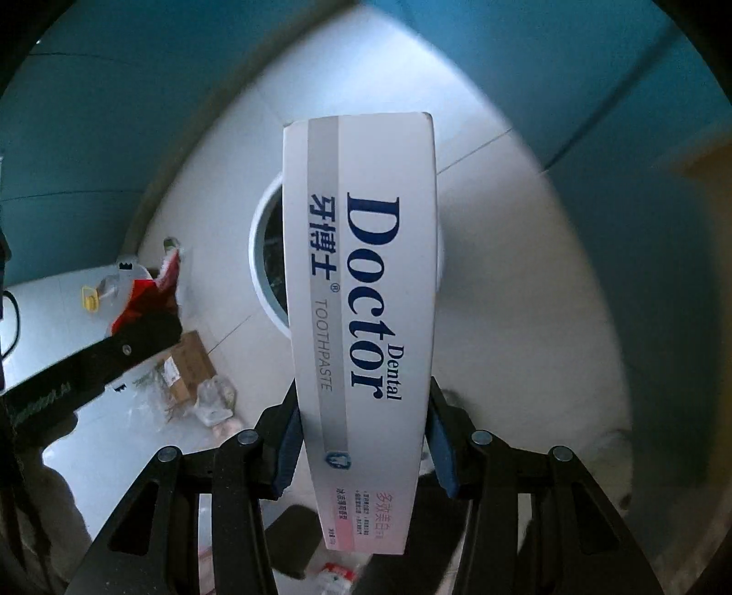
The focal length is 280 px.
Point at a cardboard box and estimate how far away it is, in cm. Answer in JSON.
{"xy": [359, 197], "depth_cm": 7.2}
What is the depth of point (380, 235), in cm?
7.3
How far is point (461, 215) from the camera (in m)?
0.45
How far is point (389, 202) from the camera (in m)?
0.07
